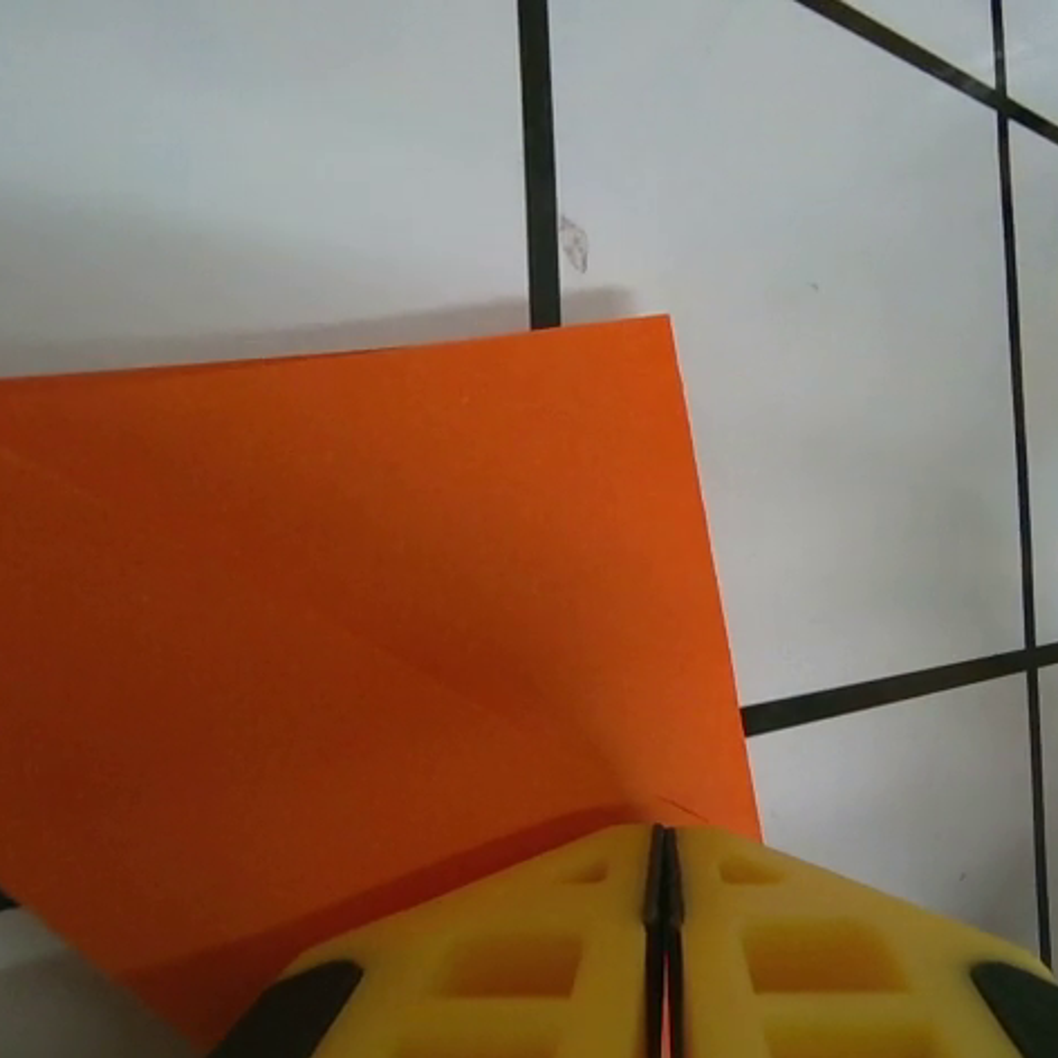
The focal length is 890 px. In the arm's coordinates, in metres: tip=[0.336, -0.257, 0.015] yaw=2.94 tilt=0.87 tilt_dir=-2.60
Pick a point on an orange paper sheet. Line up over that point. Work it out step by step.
Orange paper sheet: pixel (344, 628)
Spot straight below the gripper: (626, 854)
Gap right in the picture: about -0.034 m
Gap up in the picture: about 0.026 m
Picture right, in the arm's axes = (cos(yaw), sin(yaw)) = (cos(2.94), sin(2.94)) = (-0.980, 0.200)
Picture up, in the arm's axes = (-sin(yaw), cos(yaw)) = (-0.200, -0.980)
Move = gap right * picture right + gap up * picture up = -0.034 * (-0.980, 0.200) + 0.026 * (-0.200, -0.980) = (0.028, -0.032) m
Goal = tip + move = (0.336, -0.257) + (0.028, -0.032) = (0.364, -0.289) m
Length of the move = sqrt(0.028^2 + (-0.032)^2) = 0.043 m
Lined up before moving (within 0.02 m)? 0.043 >= 0.02, so no
